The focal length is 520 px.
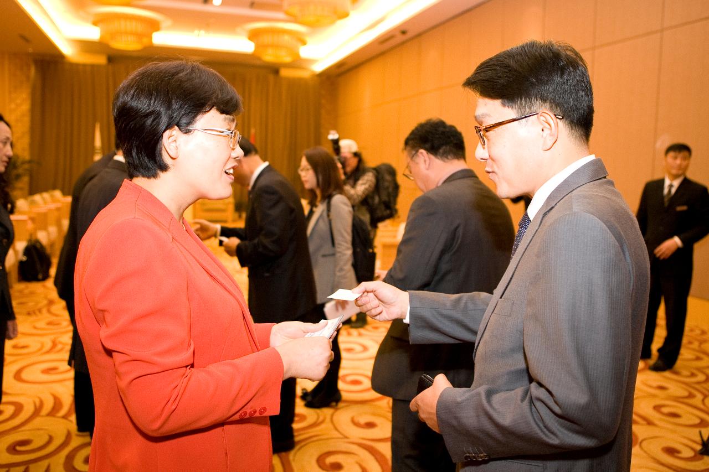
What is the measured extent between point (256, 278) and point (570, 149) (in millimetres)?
2188

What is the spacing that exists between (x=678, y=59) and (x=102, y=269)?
5968 mm

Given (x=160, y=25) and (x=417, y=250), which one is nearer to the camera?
(x=417, y=250)

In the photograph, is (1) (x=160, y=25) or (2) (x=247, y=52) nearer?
(1) (x=160, y=25)

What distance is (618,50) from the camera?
586 centimetres

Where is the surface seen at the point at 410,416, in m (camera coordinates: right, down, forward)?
(0.23, 0.75, 2.12)

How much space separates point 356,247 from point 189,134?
2.59 meters

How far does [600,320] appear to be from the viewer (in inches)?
36.8

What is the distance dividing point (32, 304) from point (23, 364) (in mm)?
1960

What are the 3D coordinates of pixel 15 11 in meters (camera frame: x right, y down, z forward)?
(-5.19, -3.44, 7.89)

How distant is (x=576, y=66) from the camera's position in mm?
1146

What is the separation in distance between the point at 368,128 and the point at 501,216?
10.2 m

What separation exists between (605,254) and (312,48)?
12.1 meters

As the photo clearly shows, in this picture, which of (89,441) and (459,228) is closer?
(459,228)

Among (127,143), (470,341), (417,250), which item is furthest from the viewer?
(417,250)

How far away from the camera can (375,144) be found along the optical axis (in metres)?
11.8

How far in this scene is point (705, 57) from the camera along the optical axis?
4.95 metres

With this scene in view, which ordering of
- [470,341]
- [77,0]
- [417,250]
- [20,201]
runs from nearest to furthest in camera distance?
[470,341] → [417,250] → [20,201] → [77,0]

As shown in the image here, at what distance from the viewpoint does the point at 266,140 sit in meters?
13.7

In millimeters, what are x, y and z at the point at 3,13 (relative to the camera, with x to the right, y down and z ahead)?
(-5457, -3463, 8016)

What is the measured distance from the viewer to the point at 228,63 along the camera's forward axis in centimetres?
1299

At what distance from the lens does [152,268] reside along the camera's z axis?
102 centimetres

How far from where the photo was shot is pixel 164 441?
112 centimetres
